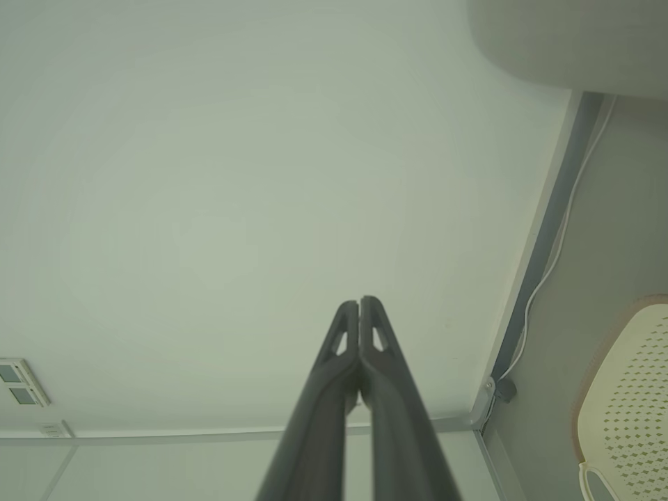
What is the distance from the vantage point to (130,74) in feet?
1.997

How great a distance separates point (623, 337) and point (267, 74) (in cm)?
67.4

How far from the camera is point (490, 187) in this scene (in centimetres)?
72.9

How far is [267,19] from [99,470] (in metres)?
1.198

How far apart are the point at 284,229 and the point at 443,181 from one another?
1.154 ft

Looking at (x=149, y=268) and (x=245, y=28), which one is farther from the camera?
(x=149, y=268)

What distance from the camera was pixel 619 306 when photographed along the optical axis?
0.563 metres

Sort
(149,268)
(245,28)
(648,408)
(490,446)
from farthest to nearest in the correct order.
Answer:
(490,446)
(149,268)
(245,28)
(648,408)

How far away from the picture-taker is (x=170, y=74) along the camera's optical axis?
615mm

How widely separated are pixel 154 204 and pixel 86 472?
82.9 cm

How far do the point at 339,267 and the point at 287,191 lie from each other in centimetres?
20.4

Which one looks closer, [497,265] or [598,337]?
[598,337]

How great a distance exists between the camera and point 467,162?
70.7 cm

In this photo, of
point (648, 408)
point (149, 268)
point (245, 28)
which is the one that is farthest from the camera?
point (149, 268)

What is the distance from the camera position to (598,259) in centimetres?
63.0

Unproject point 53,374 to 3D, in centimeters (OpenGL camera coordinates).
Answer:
(-70.2, -30.9, -85.2)

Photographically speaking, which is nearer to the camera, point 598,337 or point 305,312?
point 598,337

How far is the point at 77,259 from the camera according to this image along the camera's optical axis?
0.735m

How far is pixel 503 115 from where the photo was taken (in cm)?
67.6

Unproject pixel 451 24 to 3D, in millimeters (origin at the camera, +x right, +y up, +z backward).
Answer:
(206, 399, -613)

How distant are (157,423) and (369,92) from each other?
992mm

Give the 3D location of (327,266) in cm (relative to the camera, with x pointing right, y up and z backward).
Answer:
(-1.7, -3.8, -77.9)

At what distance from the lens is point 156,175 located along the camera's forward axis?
0.677 meters
